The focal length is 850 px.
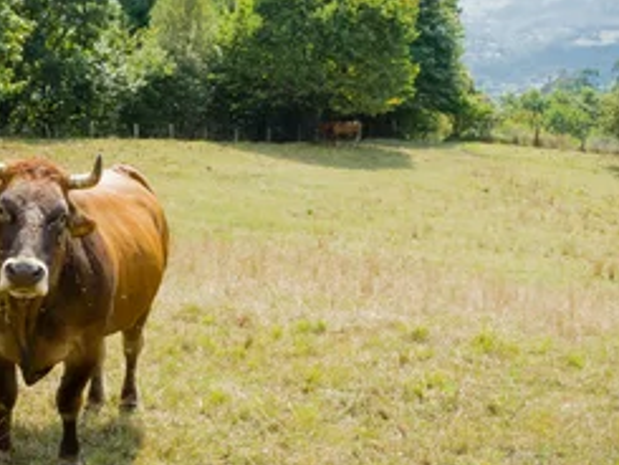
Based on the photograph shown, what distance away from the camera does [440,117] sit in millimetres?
69947

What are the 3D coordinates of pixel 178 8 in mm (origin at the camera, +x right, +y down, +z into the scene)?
(-9270, -15756, 58184)

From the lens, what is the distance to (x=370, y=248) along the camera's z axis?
71.4 ft

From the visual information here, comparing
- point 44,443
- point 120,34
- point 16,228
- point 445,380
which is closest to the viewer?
point 16,228

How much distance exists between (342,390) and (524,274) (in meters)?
12.0

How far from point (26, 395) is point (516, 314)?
834 cm

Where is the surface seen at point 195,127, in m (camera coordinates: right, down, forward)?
(-7.61, -7.00, 55.62)

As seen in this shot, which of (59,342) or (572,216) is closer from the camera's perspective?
(59,342)

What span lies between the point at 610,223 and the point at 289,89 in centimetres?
2951

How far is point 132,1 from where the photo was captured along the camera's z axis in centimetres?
6884

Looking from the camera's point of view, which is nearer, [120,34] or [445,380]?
[445,380]

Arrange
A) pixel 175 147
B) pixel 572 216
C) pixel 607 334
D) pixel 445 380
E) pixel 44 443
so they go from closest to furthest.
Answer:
pixel 44 443
pixel 445 380
pixel 607 334
pixel 572 216
pixel 175 147

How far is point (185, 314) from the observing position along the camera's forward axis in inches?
482

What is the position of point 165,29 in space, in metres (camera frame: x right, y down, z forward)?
(-10.10, -14.25, 57.88)

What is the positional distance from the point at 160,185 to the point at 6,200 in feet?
81.1

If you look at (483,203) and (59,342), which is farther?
(483,203)

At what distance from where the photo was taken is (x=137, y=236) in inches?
330

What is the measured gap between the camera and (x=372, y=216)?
2888 centimetres

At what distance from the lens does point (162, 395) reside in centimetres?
904

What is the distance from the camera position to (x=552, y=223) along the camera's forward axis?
30729 millimetres

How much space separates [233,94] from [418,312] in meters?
46.7

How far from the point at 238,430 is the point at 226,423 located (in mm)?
226

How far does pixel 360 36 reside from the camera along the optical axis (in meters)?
55.7
